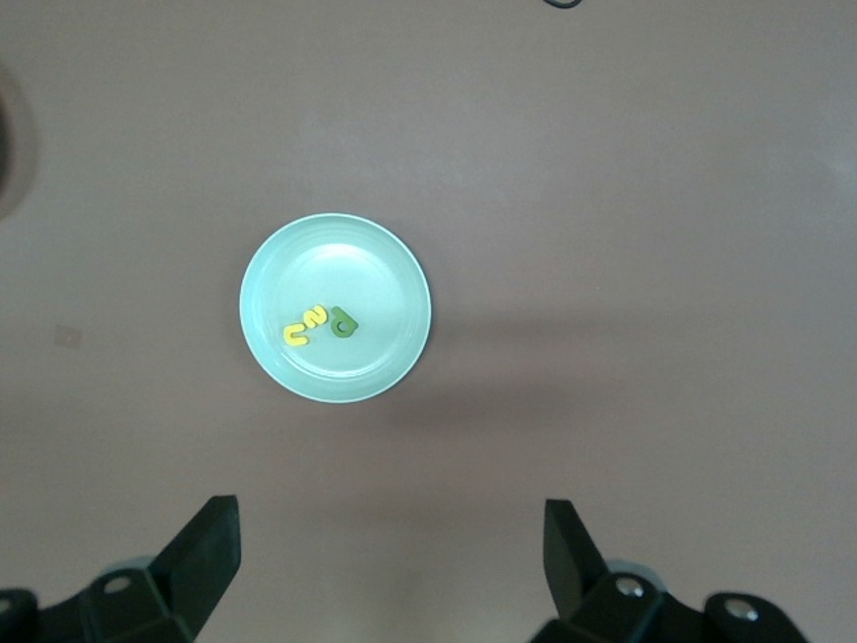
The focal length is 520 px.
The sideways correction needed to align the end effector with the blue plate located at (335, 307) is 89 mm left.
